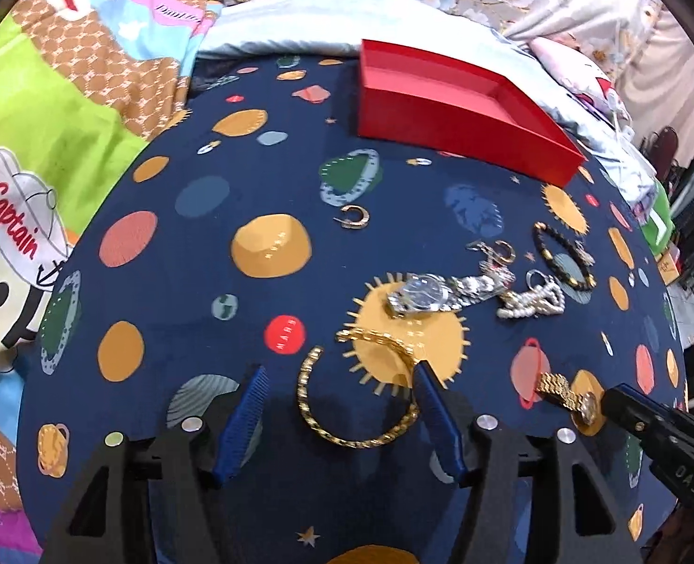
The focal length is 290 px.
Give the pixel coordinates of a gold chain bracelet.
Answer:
(334, 432)

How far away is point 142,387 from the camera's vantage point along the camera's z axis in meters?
0.113

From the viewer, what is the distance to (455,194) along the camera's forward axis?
8.25 inches

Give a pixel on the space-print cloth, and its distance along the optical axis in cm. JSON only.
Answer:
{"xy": [226, 267], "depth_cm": 15.3}

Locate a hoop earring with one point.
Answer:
[352, 218]

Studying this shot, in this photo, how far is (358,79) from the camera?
31.4cm

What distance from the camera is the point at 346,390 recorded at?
12.9 centimetres

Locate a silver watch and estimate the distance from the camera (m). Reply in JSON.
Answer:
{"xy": [420, 293], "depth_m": 0.151}

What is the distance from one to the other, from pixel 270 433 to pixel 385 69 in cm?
46.5

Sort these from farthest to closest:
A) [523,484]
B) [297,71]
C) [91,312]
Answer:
1. [297,71]
2. [91,312]
3. [523,484]

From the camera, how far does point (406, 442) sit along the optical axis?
11.9 centimetres

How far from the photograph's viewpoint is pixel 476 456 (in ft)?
0.198

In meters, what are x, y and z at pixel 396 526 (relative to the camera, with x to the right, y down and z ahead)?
(0.024, 0.113, 0.097)

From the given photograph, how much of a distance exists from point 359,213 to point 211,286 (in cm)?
10.3

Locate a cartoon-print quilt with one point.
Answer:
(57,127)

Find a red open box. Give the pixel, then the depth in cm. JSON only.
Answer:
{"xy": [456, 113], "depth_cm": 19.8}

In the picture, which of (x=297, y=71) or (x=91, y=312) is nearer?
(x=91, y=312)

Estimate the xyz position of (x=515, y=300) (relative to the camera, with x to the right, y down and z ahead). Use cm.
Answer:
(10.1, 1.0, 15.2)

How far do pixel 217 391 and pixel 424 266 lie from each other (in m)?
0.134

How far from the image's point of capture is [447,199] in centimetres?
20.5

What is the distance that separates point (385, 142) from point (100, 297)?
0.822 ft

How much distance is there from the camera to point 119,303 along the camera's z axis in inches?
5.23

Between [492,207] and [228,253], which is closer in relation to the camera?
[228,253]
